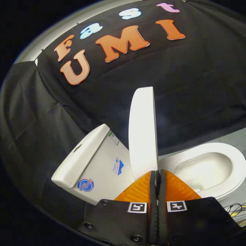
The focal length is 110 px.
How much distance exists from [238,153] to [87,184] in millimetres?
549

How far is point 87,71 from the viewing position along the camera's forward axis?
2.845 ft

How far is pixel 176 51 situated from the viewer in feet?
2.049

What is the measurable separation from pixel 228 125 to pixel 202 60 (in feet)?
2.512

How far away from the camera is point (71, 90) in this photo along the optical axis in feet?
3.342

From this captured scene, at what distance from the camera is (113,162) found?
0.396 metres

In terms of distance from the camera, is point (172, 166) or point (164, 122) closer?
point (172, 166)

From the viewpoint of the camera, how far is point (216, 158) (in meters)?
0.345

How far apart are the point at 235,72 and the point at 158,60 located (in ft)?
2.270

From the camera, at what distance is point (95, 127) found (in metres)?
1.176

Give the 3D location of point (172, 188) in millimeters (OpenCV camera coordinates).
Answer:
(44, 75, 86)

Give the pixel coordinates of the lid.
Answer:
[141,132]

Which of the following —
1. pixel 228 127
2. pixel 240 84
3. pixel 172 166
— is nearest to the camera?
pixel 172 166

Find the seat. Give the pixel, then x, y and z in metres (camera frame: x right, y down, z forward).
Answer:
(236, 164), at (0.387, 0.176, 0.215)

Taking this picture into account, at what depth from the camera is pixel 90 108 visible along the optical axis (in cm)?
105.5

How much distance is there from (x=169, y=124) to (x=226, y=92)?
0.640 metres

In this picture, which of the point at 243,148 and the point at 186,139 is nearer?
the point at 243,148

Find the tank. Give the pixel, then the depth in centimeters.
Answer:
(96, 164), 33.8 centimeters

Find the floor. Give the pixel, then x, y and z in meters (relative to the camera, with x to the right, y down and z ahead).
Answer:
[242, 140], at (1.031, 0.172, 0.547)

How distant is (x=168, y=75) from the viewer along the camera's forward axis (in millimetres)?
732

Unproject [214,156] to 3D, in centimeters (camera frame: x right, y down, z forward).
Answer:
(39.0, 17.4, 34.9)
